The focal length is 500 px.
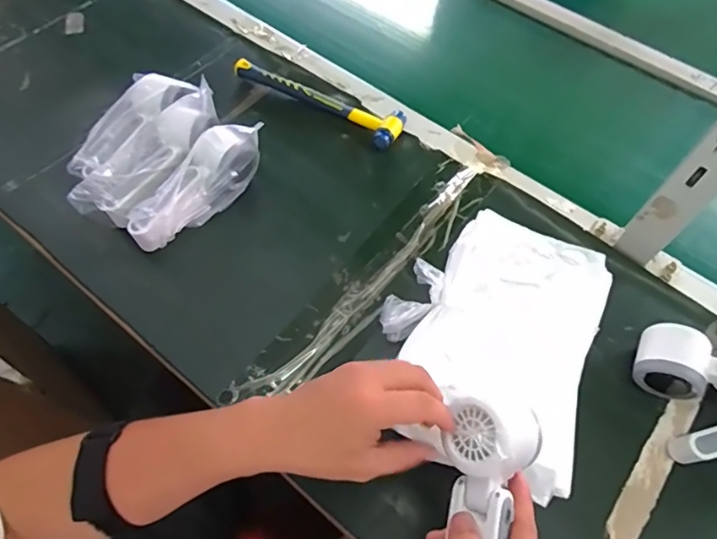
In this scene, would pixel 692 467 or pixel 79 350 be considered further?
pixel 79 350

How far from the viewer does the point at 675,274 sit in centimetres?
56.3

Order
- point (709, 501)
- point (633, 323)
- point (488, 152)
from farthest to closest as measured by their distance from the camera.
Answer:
point (488, 152) → point (633, 323) → point (709, 501)

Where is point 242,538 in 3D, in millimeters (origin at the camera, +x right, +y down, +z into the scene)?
(-159, 369, 692)

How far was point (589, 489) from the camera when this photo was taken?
45.5 centimetres

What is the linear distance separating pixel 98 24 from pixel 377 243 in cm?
57.6

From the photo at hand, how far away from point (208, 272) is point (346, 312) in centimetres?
15.9

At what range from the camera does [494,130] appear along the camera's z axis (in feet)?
2.240

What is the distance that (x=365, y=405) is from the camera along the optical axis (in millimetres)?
328

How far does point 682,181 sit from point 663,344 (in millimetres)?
152

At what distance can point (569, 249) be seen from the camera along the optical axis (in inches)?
19.89

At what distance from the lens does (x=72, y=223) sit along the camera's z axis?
57.5cm

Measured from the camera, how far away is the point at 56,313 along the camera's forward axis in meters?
1.316

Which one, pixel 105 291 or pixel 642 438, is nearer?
pixel 642 438

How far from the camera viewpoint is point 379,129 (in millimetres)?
632

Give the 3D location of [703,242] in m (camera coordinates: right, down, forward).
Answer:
(0.406, -0.032, 0.594)

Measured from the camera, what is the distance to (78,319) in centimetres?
131.8

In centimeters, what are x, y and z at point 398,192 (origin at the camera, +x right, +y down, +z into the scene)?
(4.9, -9.4, 61.6)

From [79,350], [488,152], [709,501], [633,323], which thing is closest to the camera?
[709,501]

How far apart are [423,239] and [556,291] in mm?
156

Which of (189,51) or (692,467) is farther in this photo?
(189,51)

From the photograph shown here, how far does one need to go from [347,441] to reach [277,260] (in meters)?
0.281

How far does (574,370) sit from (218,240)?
39.7 cm
